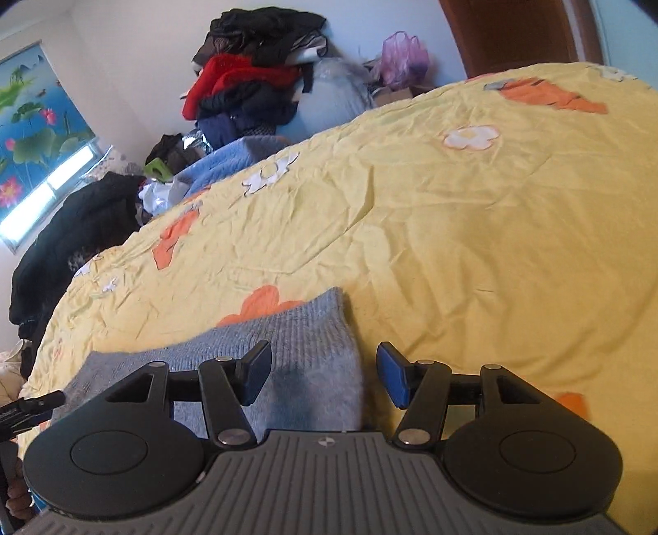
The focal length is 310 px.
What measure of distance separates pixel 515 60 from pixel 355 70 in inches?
43.36

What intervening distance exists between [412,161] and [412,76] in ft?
5.158

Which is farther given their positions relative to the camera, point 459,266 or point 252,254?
point 252,254

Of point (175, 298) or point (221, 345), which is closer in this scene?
point (221, 345)

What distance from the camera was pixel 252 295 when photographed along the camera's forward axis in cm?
25.6

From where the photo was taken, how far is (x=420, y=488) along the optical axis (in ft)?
0.139

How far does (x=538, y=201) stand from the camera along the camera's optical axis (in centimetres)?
17.3

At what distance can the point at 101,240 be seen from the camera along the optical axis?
2.316 ft

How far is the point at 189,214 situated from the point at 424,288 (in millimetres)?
458

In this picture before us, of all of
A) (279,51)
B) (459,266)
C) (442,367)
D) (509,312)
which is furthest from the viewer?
(279,51)

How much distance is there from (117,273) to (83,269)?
0.269m

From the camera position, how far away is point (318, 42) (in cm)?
146.0

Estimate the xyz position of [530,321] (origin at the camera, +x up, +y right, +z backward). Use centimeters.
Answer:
(-2.3, 10.3, -12.8)

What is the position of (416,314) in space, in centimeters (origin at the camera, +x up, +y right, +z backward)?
(-2.2, 5.1, -16.7)

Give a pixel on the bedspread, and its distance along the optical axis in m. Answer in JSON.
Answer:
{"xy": [472, 226], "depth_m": 0.188}

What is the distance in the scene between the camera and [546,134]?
8.38 inches

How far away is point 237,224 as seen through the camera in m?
0.362

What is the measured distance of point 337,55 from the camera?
1644 millimetres
